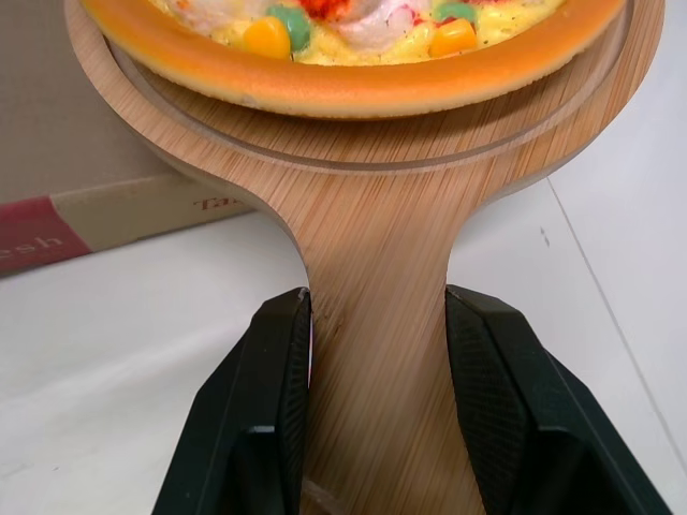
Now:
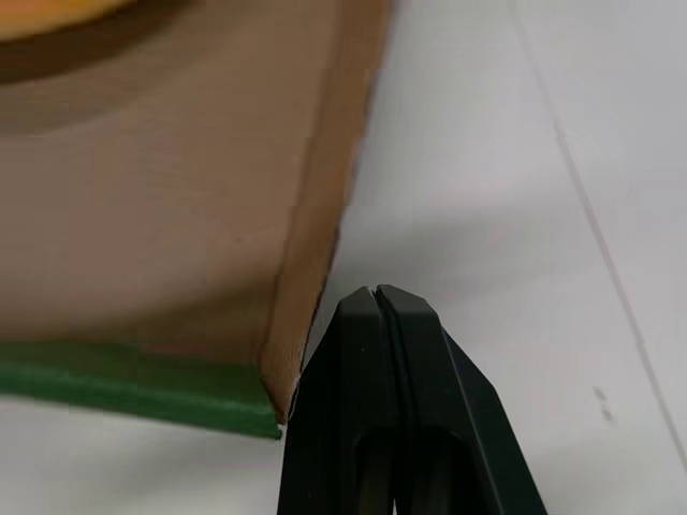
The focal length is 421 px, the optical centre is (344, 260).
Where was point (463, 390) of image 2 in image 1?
on the gripper
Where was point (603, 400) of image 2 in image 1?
[559, 246]
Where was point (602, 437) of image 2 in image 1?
[560, 263]
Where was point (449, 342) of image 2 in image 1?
on the gripper
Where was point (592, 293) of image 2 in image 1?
[548, 192]
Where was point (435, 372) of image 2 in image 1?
on the gripper
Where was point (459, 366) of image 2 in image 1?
on the gripper
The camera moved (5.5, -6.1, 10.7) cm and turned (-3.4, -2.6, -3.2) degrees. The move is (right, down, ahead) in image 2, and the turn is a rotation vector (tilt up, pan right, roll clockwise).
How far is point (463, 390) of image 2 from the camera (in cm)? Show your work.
In image 1: it moves with the camera, so can't triangulate
Estimated depth ≈ 6.4 cm
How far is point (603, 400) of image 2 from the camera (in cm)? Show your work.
In image 1: (559, 246)
Lens distortion: small
Without the rotation = (559, 246) rotated by (3.4, 2.6, 3.2) degrees = (586, 233)
Parallax in y = 233 − 400 = -167 px
Pixels from centre = 233 − 260 = -27 px
Depth = (focal length × move down − pixels from centre × move ahead) ÷ parallax = (421 × (-6.1) − (-27) × 10.7) ÷ (-167) = (-2568.1 − (-288.9)) ÷ (-167) = -2279.2 ÷ (-167) = 13.6 cm
